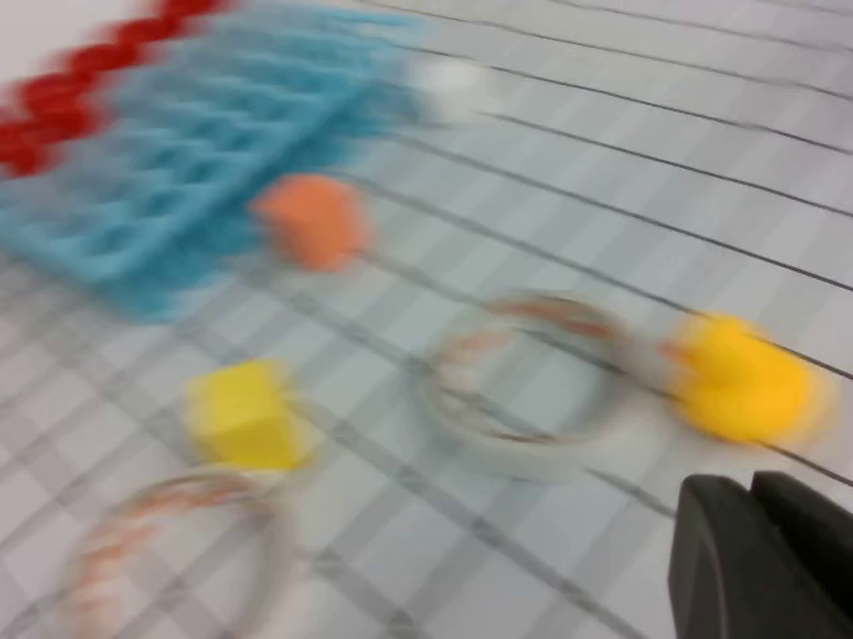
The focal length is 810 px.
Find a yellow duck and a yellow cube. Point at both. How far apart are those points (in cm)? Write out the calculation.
Yellow duck: at (741, 389), depth ≈ 29.8 cm
Yellow cube: at (247, 426), depth ≈ 32.0 cm
Difference in the image plane ≈ 18.7 cm
Depth difference = 32.0 − 29.8 = 2.2 cm
Distance = √(difference in the image plane² + depth difference²) = √(18.7² + 2.2²) = 18.8 cm
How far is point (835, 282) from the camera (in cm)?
36.3
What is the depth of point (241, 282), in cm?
44.6
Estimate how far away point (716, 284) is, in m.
0.376
